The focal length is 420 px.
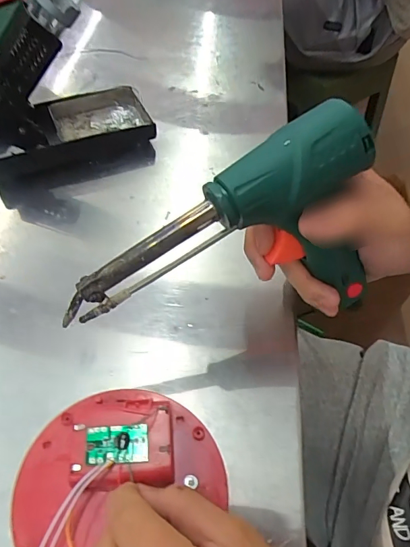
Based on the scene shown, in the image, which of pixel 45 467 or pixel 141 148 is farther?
pixel 141 148

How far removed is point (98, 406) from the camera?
0.252m

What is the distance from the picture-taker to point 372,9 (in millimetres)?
930

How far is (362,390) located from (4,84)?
0.440 metres

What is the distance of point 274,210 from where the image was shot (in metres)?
0.228

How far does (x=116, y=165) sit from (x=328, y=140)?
0.864 feet

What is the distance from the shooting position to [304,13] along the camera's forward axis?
0.910m

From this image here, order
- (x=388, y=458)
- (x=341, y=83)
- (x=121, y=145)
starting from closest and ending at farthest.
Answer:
(x=388, y=458) → (x=121, y=145) → (x=341, y=83)

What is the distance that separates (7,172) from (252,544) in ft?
1.211

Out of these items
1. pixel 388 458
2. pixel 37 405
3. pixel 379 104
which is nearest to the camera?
pixel 37 405

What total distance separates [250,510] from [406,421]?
0.756 feet

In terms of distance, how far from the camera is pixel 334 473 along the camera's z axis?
1.272 feet

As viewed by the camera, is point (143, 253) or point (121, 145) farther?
point (121, 145)

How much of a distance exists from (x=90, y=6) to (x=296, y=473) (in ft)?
9.026

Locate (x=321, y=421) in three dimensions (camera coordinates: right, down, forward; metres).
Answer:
(0.111, 0.141, 0.394)

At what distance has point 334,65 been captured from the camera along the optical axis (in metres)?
1.019

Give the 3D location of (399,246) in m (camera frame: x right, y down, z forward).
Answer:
(0.115, -0.015, 0.254)

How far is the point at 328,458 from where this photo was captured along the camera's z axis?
38.9 centimetres

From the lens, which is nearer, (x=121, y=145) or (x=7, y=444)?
(x=7, y=444)

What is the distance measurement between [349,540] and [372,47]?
102.1cm

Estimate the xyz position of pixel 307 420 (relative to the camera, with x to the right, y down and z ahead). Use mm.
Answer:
(98, 141, 396)

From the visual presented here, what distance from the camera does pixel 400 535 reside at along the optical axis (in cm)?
30.0

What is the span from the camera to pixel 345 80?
1063 mm
